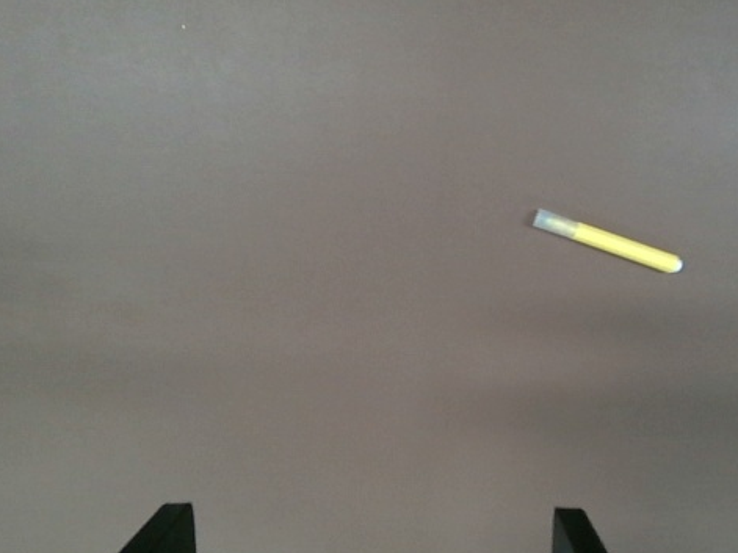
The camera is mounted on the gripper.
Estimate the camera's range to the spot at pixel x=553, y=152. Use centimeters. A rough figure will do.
~50 centimeters.
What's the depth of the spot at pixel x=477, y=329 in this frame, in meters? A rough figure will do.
~0.53 meters.
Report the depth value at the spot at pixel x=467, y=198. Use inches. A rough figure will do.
~20 inches.
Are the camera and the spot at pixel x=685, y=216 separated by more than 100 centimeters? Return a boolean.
False
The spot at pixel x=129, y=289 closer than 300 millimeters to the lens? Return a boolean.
False
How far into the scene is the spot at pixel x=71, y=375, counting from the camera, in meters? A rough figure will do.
~0.57 meters.
